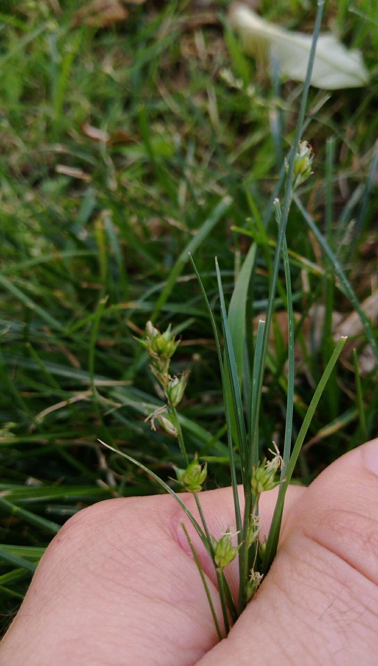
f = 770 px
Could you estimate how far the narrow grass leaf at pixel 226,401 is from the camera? 9.6cm.
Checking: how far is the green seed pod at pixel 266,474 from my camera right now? Somewhere near 8.9cm.
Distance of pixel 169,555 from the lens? Its depth is about 10.9cm.
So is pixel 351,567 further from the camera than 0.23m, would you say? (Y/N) N.
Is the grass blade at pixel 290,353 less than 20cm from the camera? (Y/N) Y.
